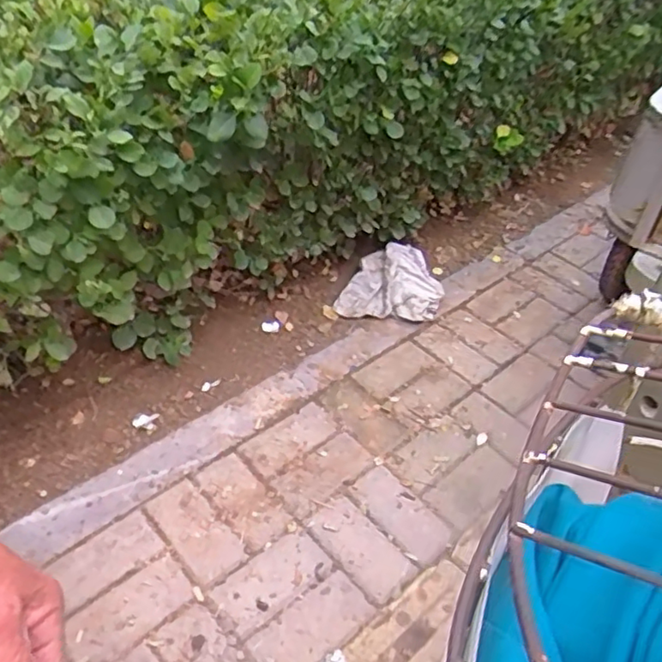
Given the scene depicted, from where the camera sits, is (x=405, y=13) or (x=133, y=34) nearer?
(x=133, y=34)

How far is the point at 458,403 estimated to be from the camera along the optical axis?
1336 mm

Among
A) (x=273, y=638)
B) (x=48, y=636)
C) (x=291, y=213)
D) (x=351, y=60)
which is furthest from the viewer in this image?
(x=291, y=213)

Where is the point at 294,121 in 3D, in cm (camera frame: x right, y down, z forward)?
(-7.1, -41.0, 119.3)

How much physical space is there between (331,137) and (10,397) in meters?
0.823

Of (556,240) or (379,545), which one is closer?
(379,545)

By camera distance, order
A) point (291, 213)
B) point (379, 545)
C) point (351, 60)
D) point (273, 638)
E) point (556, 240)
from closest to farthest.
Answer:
point (273, 638)
point (379, 545)
point (351, 60)
point (291, 213)
point (556, 240)

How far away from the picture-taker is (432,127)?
1.458 metres

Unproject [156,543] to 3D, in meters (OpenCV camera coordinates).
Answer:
(-0.295, 0.359, 1.030)

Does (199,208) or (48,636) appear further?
(199,208)

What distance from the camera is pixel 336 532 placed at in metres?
1.068

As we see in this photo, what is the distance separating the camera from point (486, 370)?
1421 millimetres

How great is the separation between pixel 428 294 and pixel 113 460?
2.770 feet

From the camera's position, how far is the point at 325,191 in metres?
1.386

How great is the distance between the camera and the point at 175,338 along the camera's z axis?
4.293 ft

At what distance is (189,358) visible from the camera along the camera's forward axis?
4.484ft

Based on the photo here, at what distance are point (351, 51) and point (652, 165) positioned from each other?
0.609 meters

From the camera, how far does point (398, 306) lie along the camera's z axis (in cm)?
152.2

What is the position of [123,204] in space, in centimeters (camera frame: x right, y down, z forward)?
(-32.9, -20.1, 97.0)

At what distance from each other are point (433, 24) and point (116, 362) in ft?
3.231

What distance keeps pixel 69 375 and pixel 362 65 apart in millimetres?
872

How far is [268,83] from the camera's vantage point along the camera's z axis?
3.358 feet

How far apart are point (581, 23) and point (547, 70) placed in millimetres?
188
